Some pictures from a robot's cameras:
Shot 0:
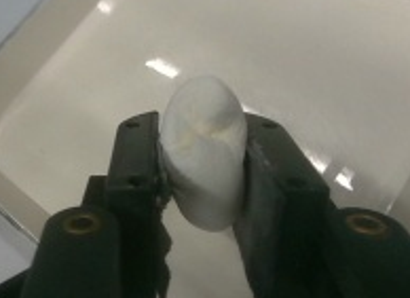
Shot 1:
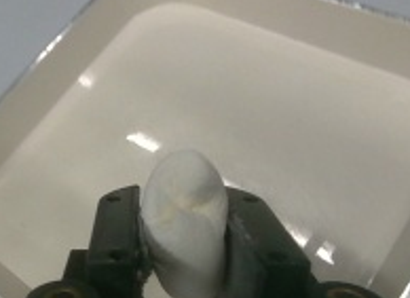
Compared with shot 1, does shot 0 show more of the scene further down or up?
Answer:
Down
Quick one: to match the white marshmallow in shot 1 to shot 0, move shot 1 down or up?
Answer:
Up
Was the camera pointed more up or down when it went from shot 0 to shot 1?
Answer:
Up
